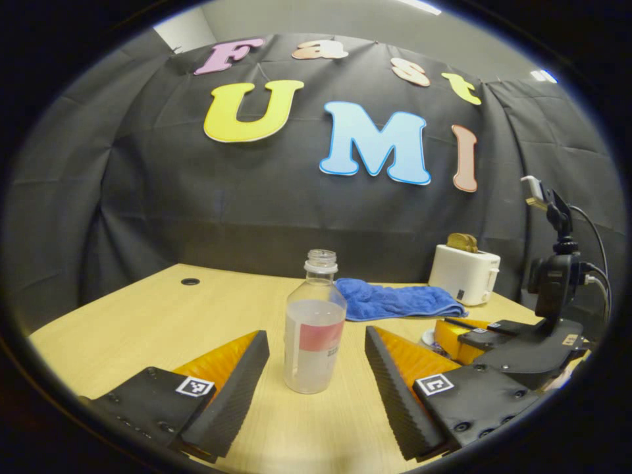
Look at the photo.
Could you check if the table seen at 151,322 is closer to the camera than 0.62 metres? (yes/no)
Yes.
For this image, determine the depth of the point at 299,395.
About 0.186 metres.
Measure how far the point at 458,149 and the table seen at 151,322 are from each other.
About 1.002 metres.
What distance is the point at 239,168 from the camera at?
About 0.539 metres.
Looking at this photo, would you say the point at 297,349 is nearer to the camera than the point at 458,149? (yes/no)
Yes.
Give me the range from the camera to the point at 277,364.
About 0.245 metres.
